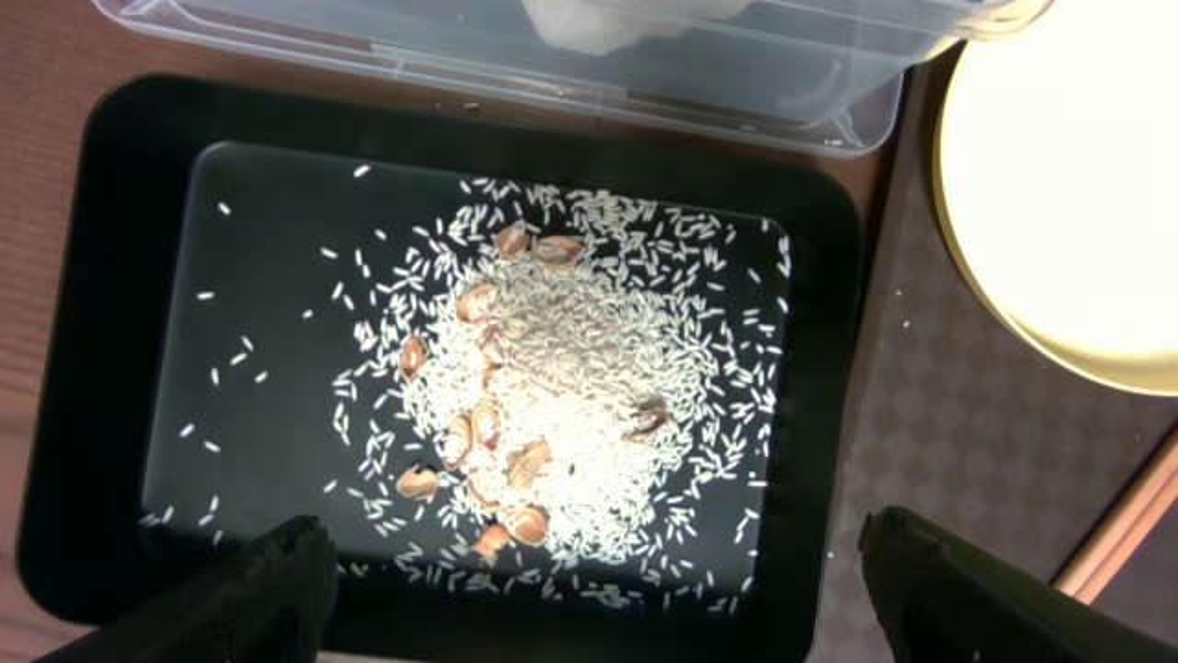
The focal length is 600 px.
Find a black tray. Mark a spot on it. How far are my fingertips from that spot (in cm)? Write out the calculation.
Where the fingertips would meet: at (587, 544), depth ≈ 9.5 cm
Black tray: at (111, 332), depth ≈ 21.5 cm
Ahead = object depth - fingertip depth = 21.5 - 9.5 = 12.0 cm
Right of the fingertips ≈ -17.4 cm
Down from the fingertips ≈ -3.4 cm
Total distance = √(ahead² + right² + down²) = √(12.0² + (-17.4)² + (-3.4)²) = 21.4 cm
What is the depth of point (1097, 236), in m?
0.252
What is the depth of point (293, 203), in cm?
24.1
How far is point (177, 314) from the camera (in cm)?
23.7
